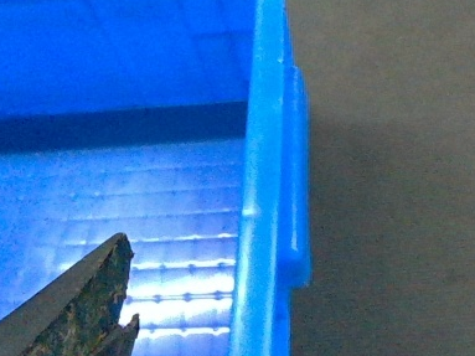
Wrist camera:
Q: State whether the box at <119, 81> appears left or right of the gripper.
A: Left!
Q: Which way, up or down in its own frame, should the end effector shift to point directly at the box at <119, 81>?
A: Shift down.
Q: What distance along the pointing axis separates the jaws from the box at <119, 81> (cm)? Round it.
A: Still 29 cm.
